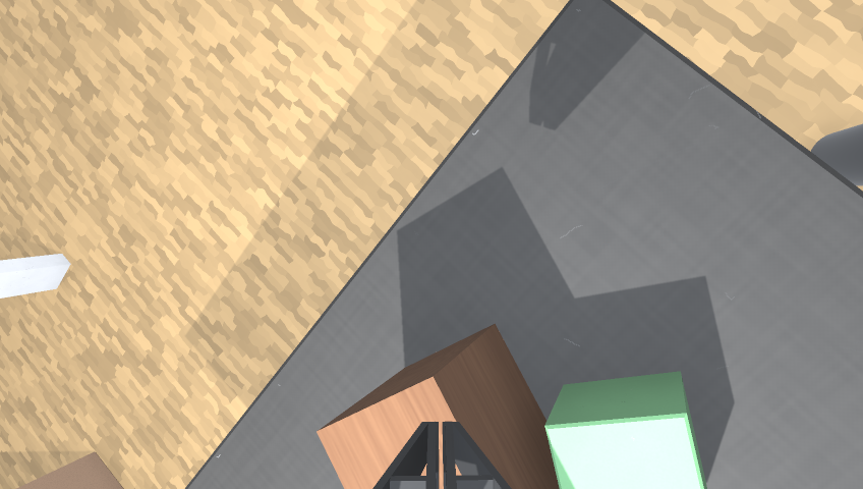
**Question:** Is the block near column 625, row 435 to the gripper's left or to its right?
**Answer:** right

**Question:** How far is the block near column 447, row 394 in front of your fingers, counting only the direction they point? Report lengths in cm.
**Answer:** approximately 2.9 cm

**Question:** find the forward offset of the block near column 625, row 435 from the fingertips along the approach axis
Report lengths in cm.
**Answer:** approximately 3.4 cm

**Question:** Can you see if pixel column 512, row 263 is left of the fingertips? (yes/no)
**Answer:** no

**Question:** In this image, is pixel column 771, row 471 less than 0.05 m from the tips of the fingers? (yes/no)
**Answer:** no

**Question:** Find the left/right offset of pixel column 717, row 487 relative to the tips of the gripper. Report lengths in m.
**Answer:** 0.101 m to the right

